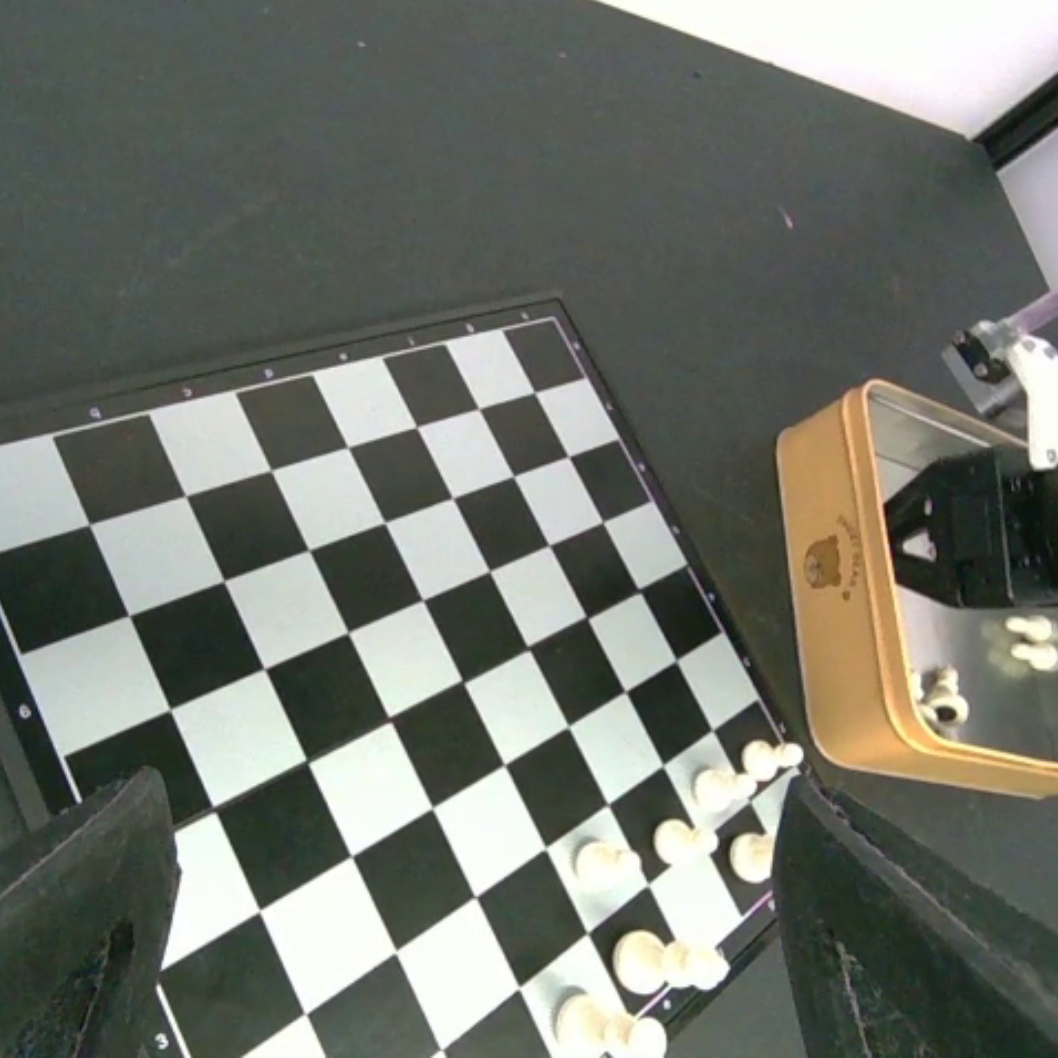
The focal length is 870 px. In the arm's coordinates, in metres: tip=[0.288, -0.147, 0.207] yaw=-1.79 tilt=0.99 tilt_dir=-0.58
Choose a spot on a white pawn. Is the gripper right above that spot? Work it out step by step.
White pawn: at (609, 1025)
Going straight down, the gripper lands at: (176, 902)
Offset right in the picture ≈ 0.128 m
Offset up in the picture ≈ -0.032 m
Picture right, in the arm's axes = (cos(yaw), sin(yaw)) = (cos(-1.79), sin(-1.79)) = (-0.217, -0.976)
Picture up, in the arm's axes = (-sin(yaw), cos(yaw)) = (0.976, -0.217)
Move = offset right × picture right + offset up × picture up = 0.128 × (-0.217, -0.976) + (-0.032) × (0.976, -0.217) = (-0.059, -0.118) m
Goal = tip + move = (0.288, -0.147) + (-0.059, -0.118) = (0.229, -0.265) m
Distance to move = √((-0.059)² + (-0.118)²) = 0.132 m
Lined up (within 0.02 m)? 0.132 ≥ 0.02, so no
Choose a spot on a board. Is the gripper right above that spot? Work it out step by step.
Board: at (372, 583)
Going straight down, the gripper lands at: (176, 902)
Offset right in the picture ≈ 0.051 m
Offset up in the picture ≈ 0.106 m
Picture right, in the arm's axes = (cos(yaw), sin(yaw)) = (cos(-1.79), sin(-1.79)) = (-0.217, -0.976)
Picture up, in the arm's axes = (-sin(yaw), cos(yaw)) = (0.976, -0.217)
Move = offset right × picture right + offset up × picture up = 0.051 × (-0.217, -0.976) + 0.106 × (0.976, -0.217) = (0.092, -0.073) m
Goal = tip + move = (0.288, -0.147) + (0.092, -0.073) = (0.380, -0.220) m
Distance to move = √(0.092² + (-0.073)²) = 0.117 m
Lined up (within 0.02 m)? 0.117 ≥ 0.02, so no
